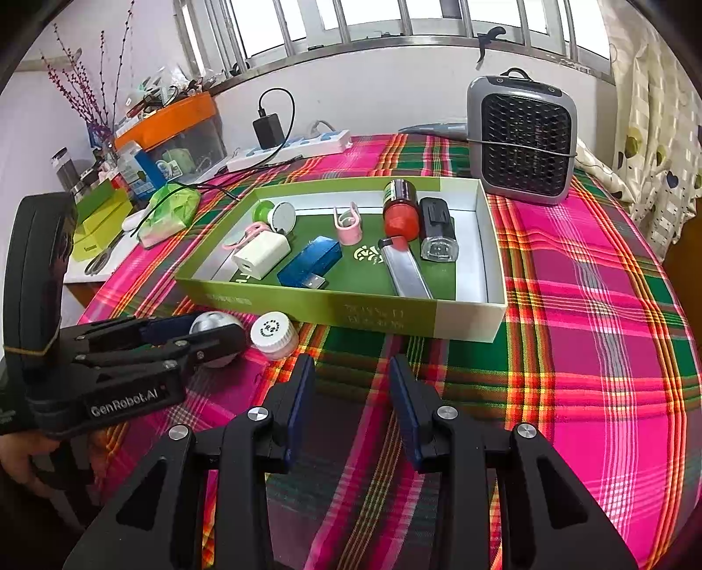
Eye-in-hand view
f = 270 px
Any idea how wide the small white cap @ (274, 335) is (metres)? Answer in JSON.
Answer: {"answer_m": 0.026}
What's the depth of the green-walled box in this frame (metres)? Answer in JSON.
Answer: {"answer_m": 0.126}
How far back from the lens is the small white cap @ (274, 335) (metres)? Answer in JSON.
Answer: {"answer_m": 0.155}
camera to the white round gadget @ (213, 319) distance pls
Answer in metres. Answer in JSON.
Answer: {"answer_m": 0.168}
